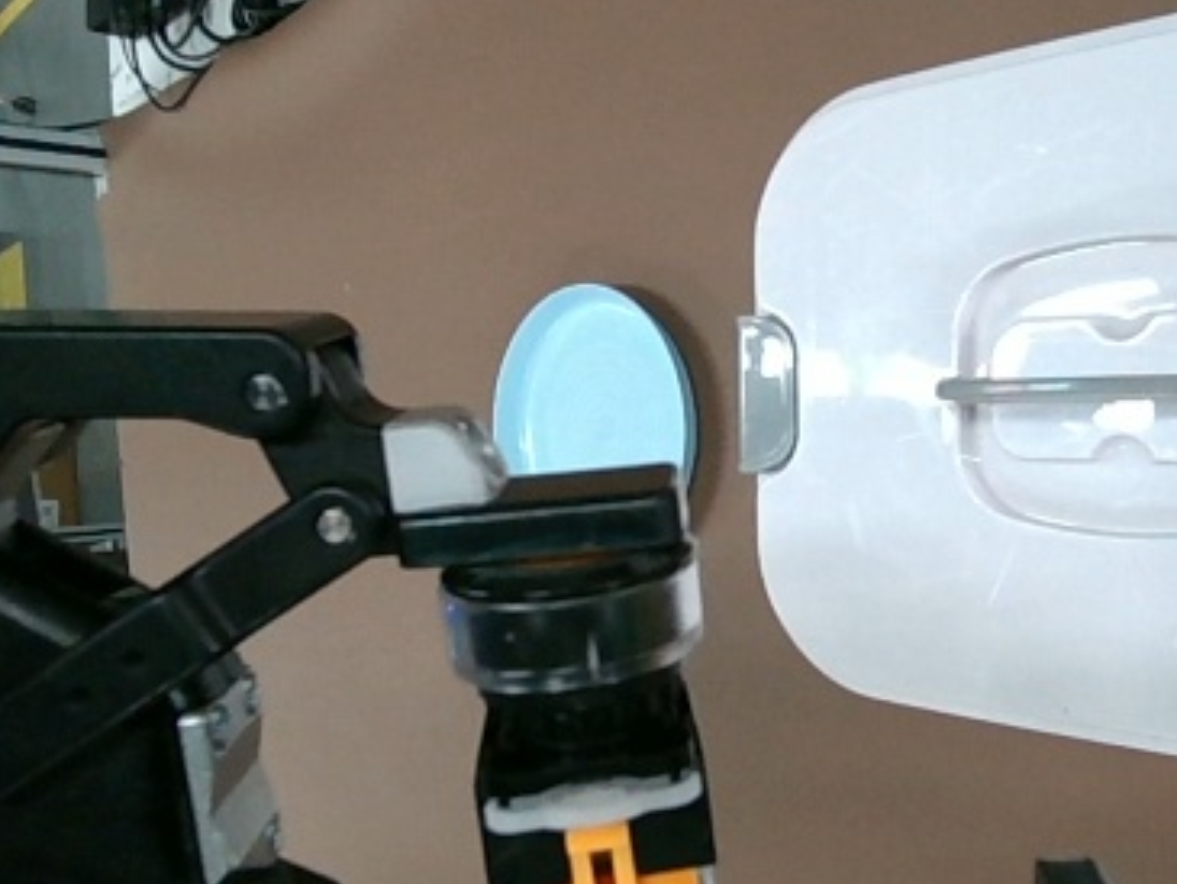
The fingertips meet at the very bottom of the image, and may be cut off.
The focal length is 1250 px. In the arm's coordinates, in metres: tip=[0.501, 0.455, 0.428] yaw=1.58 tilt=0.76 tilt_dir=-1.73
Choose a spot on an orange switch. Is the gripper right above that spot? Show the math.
Orange switch: pixel (588, 763)
Spot straight below the gripper: (667, 882)
Offset right in the picture ≈ -0.006 m
Offset up in the picture ≈ 0.017 m
Picture right, in the arm's axes = (cos(yaw), sin(yaw)) = (cos(1.58), sin(1.58)) = (-0.009, 1.000)
Picture up, in the arm's axes = (-sin(yaw), cos(yaw)) = (-1.000, -0.009)
Move = offset right × picture right + offset up × picture up = -0.006 × (-0.009, 1.000) + 0.017 × (-1.000, -0.009) = (-0.017, -0.006) m
Target = tip + move = (0.501, 0.455) + (-0.017, -0.006) = (0.484, 0.449) m
Distance to move = √((-0.017)² + (-0.006)²) = 0.018 m
Lined up (within 0.02 m)? 0.018 < 0.02, so yes
